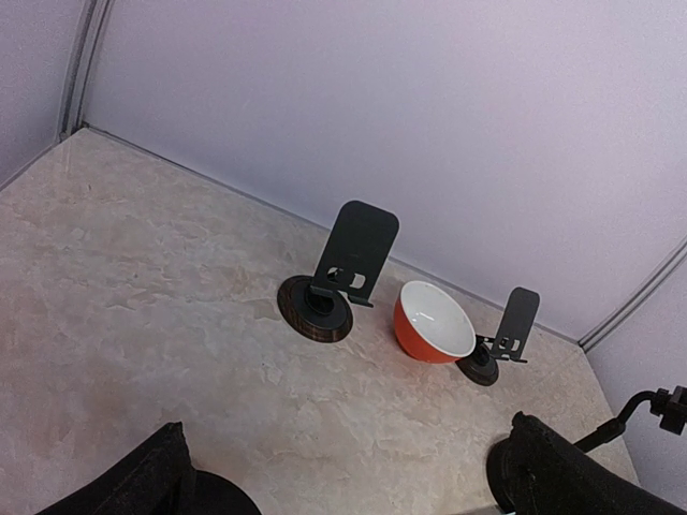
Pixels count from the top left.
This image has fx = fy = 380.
- the small black stand at (313, 306) horizontal offset from tool tip: 3 centimeters to the left
- end effector to the small black stand at (313, 306) axial: 28 centimeters
